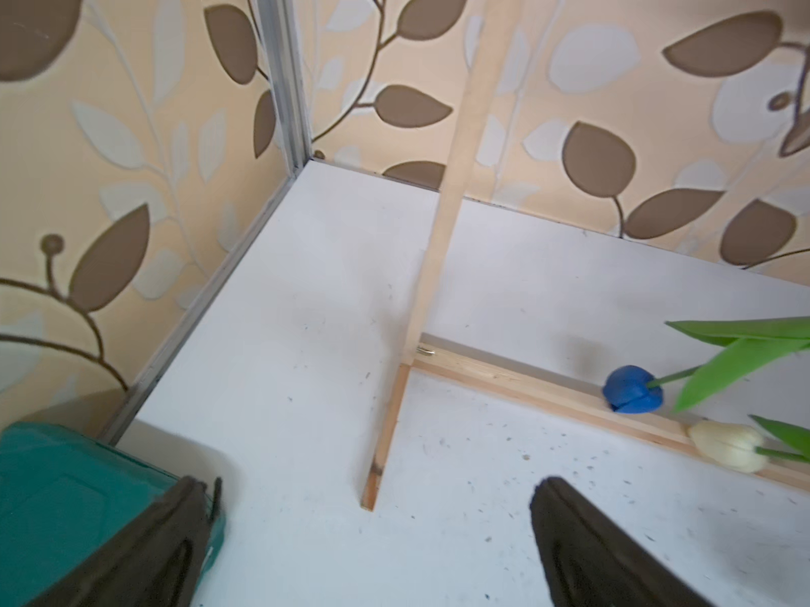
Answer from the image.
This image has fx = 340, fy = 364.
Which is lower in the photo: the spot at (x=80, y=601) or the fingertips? the spot at (x=80, y=601)
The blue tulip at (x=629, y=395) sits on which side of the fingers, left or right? right
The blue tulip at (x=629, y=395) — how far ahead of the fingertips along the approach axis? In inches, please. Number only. 6.3
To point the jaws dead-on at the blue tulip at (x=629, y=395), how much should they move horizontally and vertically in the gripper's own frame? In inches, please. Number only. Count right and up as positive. (8.5, -4.2)
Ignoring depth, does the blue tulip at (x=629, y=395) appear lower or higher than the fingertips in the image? higher
